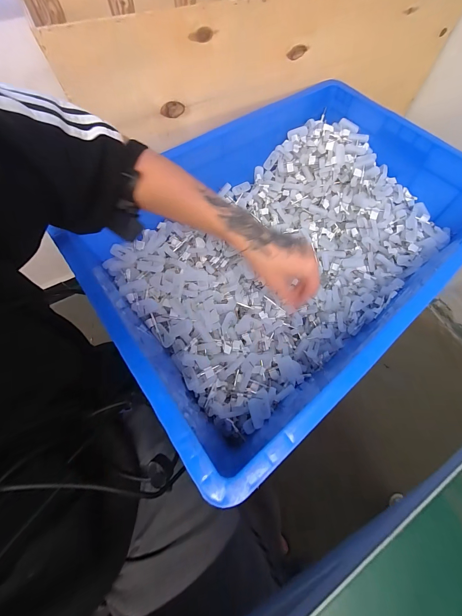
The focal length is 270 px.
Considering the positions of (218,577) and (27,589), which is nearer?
(27,589)

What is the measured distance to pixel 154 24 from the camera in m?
0.30

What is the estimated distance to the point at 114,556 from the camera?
34.4cm

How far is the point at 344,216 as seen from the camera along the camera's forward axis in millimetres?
538

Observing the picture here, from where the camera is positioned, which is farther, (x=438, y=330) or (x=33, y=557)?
(x=438, y=330)

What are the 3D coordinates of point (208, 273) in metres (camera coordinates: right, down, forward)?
(-0.039, -0.077, 0.527)

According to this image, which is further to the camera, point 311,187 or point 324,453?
point 324,453

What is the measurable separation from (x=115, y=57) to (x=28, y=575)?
557 mm

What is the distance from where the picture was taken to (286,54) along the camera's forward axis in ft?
1.29

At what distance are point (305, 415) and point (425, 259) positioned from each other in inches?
15.17

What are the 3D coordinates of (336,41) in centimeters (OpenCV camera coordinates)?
(19.2, -48.8, 40.1)

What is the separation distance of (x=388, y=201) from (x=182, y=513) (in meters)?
0.59

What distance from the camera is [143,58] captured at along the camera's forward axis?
333 millimetres

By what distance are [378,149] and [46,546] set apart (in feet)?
2.38

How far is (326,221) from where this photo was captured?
0.56 meters

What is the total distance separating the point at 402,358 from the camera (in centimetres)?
107.4

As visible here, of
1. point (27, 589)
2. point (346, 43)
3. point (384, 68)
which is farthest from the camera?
point (384, 68)

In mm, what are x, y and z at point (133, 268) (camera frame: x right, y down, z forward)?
(-167, -80, 499)

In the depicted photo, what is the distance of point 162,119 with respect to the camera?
41.9cm

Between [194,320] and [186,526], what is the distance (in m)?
0.26

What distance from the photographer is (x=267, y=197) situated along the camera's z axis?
1.860ft

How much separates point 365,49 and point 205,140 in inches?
15.07

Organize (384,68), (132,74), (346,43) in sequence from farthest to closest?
(384,68) → (346,43) → (132,74)
